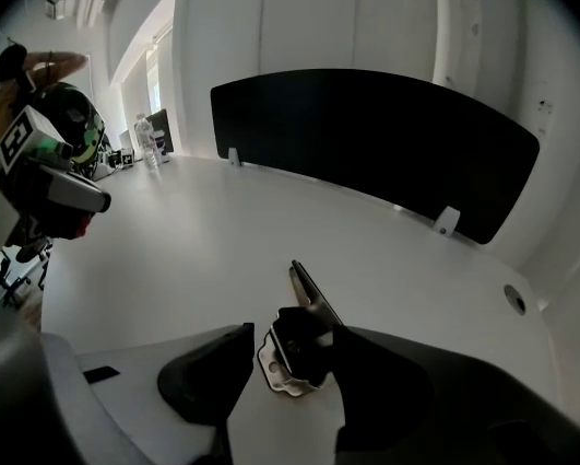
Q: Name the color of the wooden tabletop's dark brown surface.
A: The tabletop is white or light grey, not dark brown.
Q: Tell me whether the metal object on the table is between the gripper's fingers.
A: Yes, it is.
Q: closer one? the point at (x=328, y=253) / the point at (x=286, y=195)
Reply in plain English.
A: The point at (x=328, y=253) and the point at (x=286, y=195) differ in depth, and the closer of them is the point at (x=328, y=253).
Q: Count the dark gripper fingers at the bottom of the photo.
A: Two.
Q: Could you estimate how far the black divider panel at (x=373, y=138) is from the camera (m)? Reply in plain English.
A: By my estimate, the black divider panel at (x=373, y=138) is 0.285 m from the camera.
